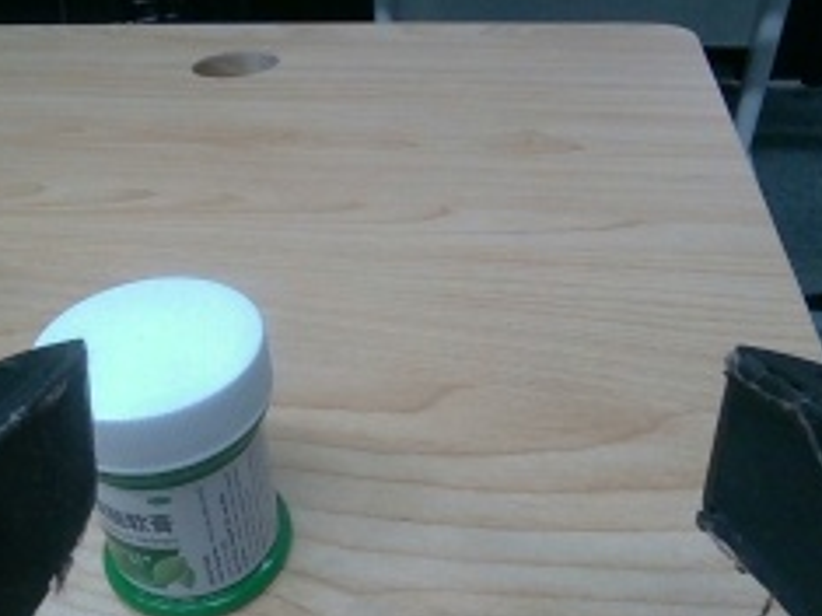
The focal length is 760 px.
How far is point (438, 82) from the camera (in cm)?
38.4
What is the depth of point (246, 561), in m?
0.146
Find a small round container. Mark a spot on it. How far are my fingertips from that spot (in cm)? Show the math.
Where the fingertips would meet: pixel (384, 393), depth ~ 11.2 cm
Small round container: pixel (194, 516), depth ~ 13.2 cm
Forward = object depth - fingertip depth = 13.2 - 11.2 = 2.0 cm
Right of the fingertips ~ -3.1 cm
Down from the fingertips ~ 2.2 cm
Straight-line distance = sqrt(forward**2 + right**2 + down**2) = sqrt(2.0**2 + (-3.1)**2 + 2.2**2) = 4.3 cm
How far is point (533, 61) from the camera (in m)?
0.400
